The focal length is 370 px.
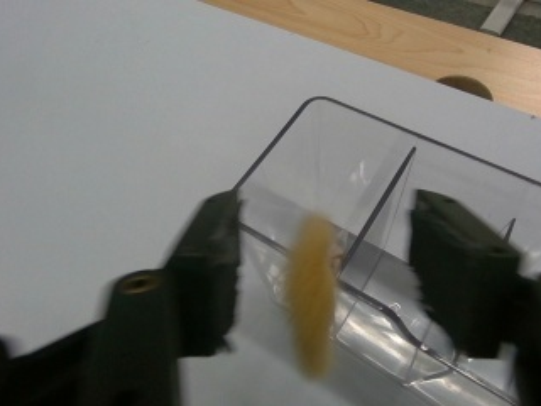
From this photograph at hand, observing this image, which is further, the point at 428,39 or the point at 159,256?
the point at 428,39

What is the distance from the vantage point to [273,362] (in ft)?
0.625

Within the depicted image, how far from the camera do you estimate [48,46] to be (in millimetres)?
356

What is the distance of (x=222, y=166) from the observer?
25.9 cm

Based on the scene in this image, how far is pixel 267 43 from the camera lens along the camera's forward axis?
32.0cm

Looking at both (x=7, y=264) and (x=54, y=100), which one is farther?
(x=54, y=100)

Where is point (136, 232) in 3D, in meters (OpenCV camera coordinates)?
(-0.086, 0.019, 0.242)

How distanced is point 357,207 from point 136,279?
0.469 ft

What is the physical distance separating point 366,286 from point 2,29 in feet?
1.398

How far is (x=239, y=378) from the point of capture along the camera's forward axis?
0.621 ft

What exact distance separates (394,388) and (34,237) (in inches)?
9.40

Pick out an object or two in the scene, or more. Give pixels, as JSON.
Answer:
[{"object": "clear plastic box", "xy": [528, 210]}]

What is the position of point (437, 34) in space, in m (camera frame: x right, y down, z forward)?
(0.154, -0.155, 0.328)

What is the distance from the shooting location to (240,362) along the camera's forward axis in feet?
0.633

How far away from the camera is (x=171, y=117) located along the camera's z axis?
28.9 cm

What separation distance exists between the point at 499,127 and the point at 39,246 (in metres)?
0.320

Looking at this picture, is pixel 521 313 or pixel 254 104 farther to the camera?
pixel 254 104

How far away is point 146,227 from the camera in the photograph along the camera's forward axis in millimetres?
243
